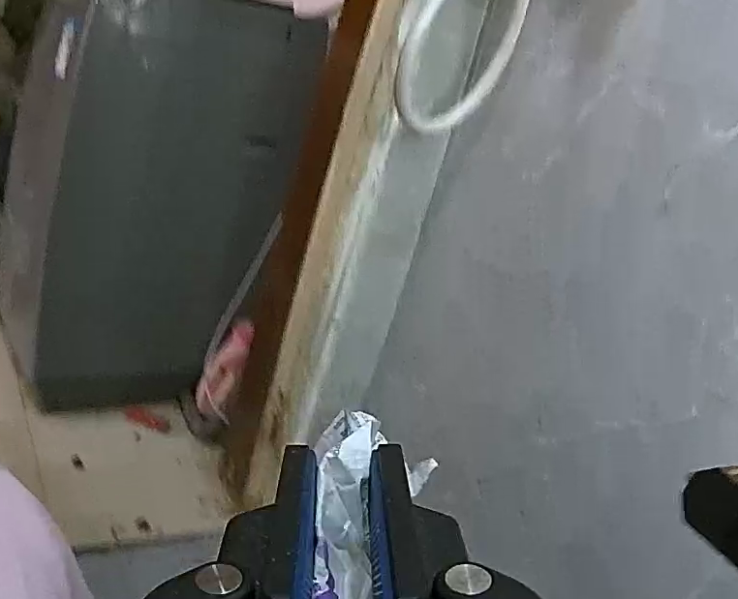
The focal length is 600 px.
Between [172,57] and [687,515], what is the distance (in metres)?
1.026

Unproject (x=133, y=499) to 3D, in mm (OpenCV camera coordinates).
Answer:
(-409, 351, 940)

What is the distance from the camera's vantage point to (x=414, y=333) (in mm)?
902

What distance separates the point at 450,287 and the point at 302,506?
2.492 ft

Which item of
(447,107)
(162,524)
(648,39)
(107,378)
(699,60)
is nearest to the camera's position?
(699,60)

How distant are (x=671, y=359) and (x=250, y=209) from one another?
847 mm

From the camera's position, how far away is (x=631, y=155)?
0.632 meters

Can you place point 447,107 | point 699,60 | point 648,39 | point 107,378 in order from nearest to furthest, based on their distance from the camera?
1. point 699,60
2. point 648,39
3. point 447,107
4. point 107,378

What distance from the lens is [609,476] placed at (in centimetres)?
63.2

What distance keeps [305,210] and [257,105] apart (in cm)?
33.6

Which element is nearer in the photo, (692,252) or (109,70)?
(692,252)

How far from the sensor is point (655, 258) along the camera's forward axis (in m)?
0.609

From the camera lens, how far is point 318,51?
1124mm

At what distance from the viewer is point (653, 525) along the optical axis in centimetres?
58.0

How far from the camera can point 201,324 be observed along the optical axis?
1209mm

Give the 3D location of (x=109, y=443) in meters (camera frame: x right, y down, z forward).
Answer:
(-0.504, 0.282, 1.060)

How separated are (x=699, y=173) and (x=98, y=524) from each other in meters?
0.994

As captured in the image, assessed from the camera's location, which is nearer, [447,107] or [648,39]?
[648,39]

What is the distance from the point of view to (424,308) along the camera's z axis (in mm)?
888

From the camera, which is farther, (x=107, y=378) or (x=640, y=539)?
(x=107, y=378)

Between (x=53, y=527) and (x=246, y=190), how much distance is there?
0.957m

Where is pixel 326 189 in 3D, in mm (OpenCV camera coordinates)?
(-60, -160, 850)

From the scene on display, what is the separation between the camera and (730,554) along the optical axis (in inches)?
4.92
